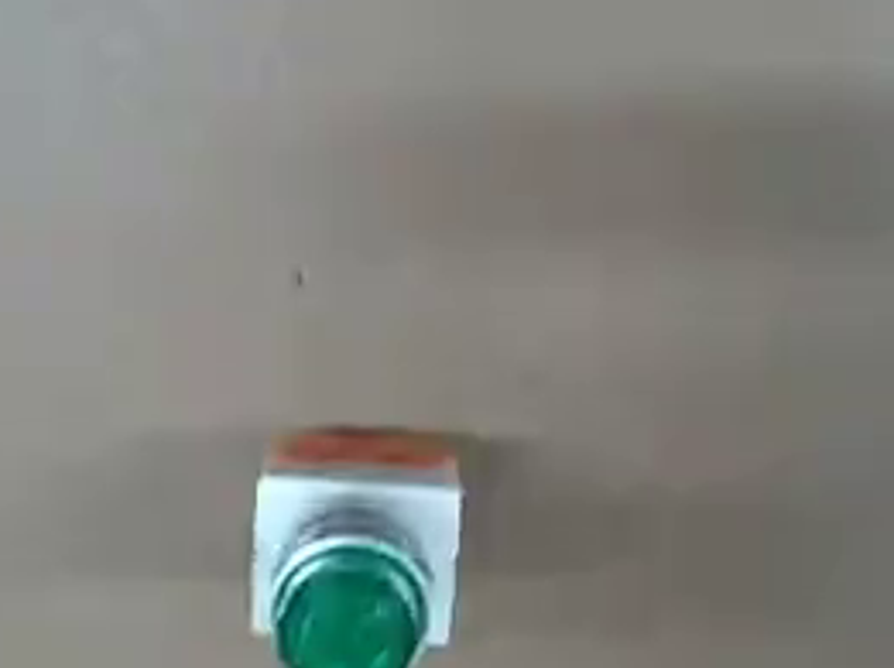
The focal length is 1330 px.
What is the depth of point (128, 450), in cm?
27.9
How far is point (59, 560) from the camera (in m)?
0.28
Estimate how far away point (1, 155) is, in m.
0.27
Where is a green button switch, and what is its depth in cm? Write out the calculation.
Location: (354, 597)
Edge pixels: (275, 620), (423, 620)
Size in the image = 423 − 275 = 148 px
Actual size ≈ 2.4 cm
Distance from the camera = focal length × actual size ÷ size in the image = 1330 × 2.4 ÷ 148 = 21.6 cm
